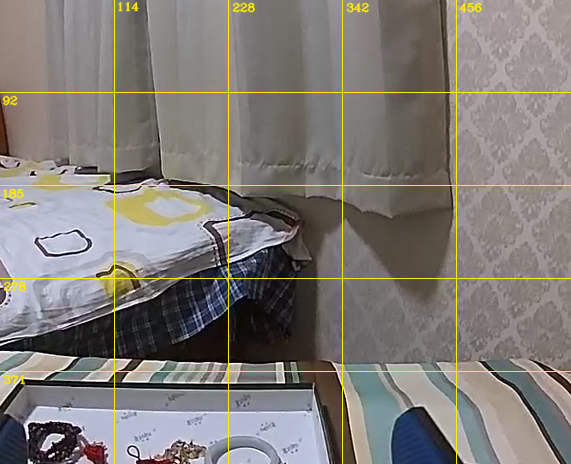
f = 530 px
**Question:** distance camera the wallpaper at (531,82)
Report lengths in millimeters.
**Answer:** 821

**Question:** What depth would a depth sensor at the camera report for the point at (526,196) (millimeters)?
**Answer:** 869

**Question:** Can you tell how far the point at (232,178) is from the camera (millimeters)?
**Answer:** 1219

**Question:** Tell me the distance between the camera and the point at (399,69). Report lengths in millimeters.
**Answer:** 897

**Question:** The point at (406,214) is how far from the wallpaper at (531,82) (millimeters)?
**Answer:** 372

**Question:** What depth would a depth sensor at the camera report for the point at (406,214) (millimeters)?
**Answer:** 1049

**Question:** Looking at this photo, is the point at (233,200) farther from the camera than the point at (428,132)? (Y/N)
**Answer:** Y

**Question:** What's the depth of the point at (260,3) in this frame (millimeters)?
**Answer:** 1063

